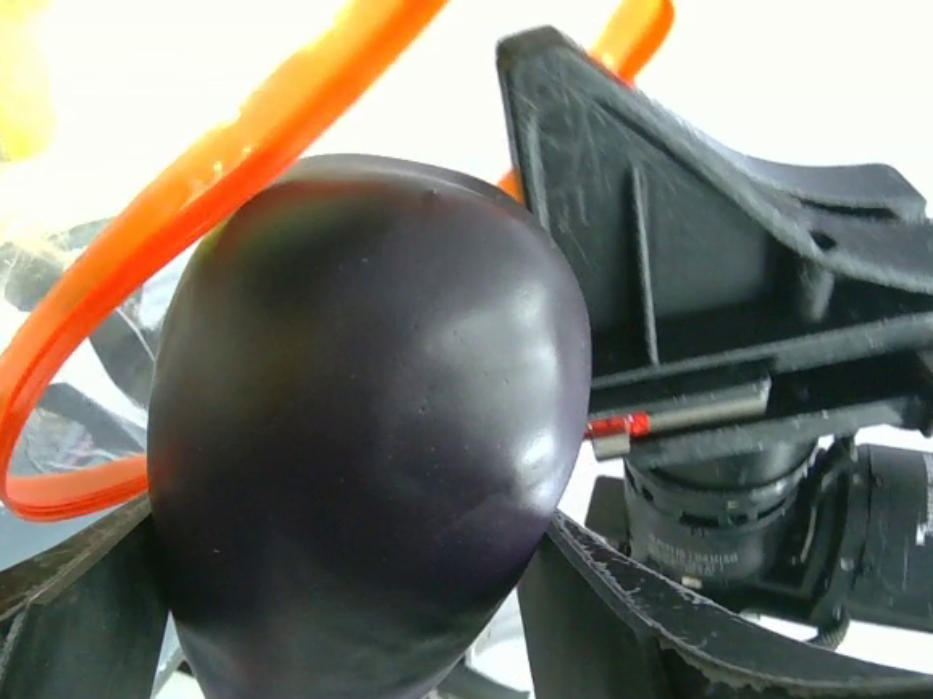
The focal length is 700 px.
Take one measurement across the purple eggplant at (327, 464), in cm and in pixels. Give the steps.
Physical size ≈ 6.3 cm
Edge pixels: (149, 435), (555, 502)
Apparent size = √((555 - 149)² + (502 - 435)²) = 411 px
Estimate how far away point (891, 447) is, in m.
0.223
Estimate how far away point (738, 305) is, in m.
0.170
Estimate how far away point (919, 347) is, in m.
0.168
